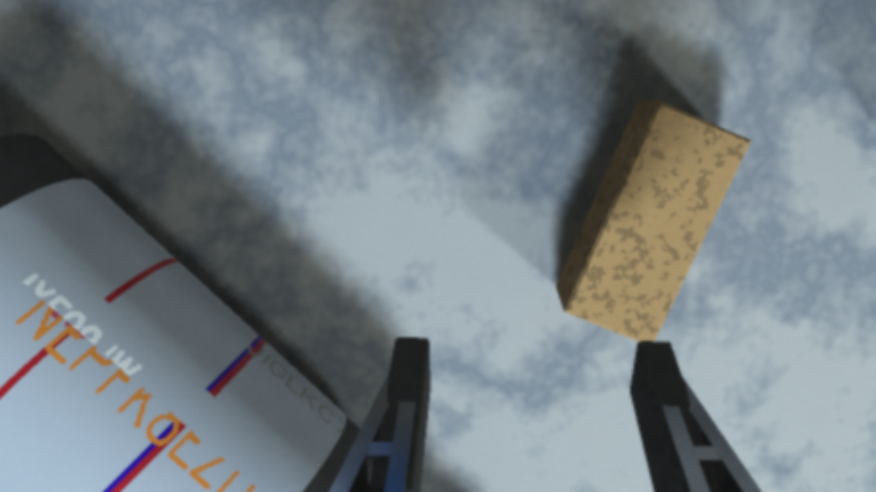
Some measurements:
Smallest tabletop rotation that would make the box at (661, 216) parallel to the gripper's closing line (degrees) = 69
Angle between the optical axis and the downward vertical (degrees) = 12
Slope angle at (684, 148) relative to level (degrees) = 0
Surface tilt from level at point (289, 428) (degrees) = 69
